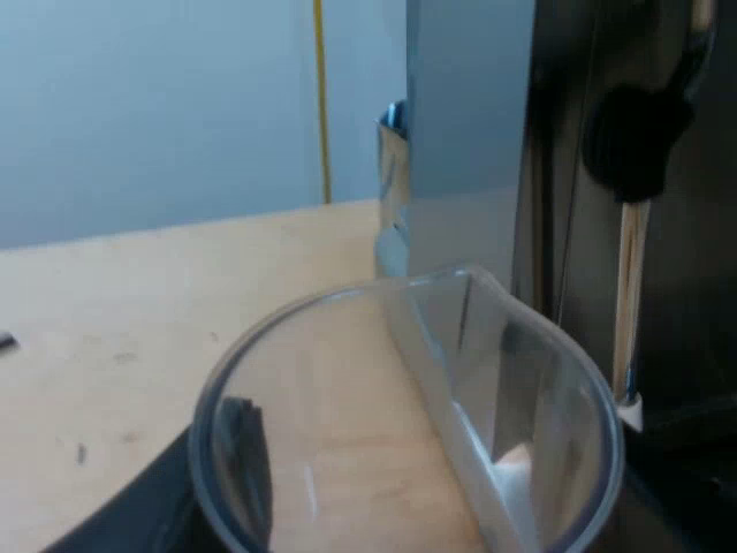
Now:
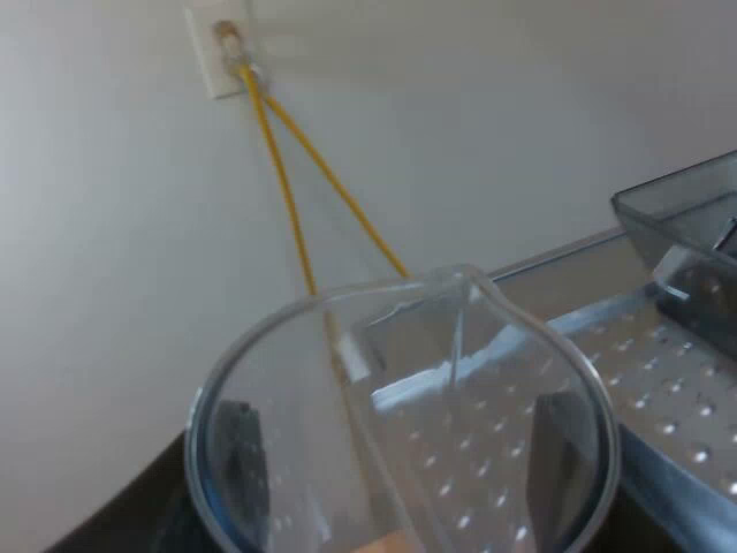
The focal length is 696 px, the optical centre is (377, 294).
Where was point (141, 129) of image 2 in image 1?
out of view
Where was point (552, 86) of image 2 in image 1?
out of view
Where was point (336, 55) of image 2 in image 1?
out of view
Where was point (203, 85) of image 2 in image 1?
out of view
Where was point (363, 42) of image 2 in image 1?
out of view
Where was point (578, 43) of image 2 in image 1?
out of view
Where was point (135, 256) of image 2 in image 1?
out of view
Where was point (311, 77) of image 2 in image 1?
out of view
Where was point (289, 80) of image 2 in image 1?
out of view
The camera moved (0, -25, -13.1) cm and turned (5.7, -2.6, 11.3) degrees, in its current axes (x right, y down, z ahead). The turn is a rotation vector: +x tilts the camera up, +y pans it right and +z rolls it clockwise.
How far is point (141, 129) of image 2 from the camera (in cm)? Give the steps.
Same point in image 1: out of view, so can't triangulate
Depth by eye ≈ 88.1 cm
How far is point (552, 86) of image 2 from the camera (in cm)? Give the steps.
Same point in image 1: out of view, so can't triangulate
Depth by eye ≈ 102.6 cm
